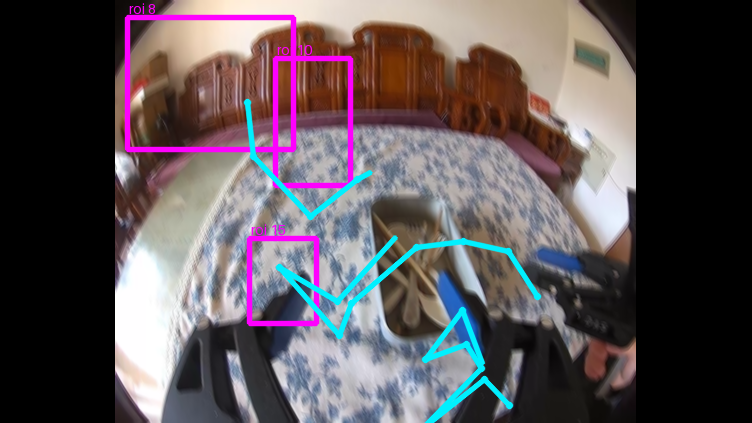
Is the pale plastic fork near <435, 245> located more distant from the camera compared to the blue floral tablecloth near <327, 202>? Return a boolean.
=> False
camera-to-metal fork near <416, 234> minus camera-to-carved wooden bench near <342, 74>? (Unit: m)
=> -0.708
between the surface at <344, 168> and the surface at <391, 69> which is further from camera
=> surface at <391, 69>
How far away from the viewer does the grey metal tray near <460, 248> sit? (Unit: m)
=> 0.257
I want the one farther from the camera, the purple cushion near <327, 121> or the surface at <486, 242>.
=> purple cushion near <327, 121>
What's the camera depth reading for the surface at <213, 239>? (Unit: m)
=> 0.291
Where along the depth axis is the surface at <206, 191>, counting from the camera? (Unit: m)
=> 0.393
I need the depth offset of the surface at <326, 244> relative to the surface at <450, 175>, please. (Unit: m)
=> -0.155
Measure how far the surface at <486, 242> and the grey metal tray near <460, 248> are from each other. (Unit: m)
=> 0.108
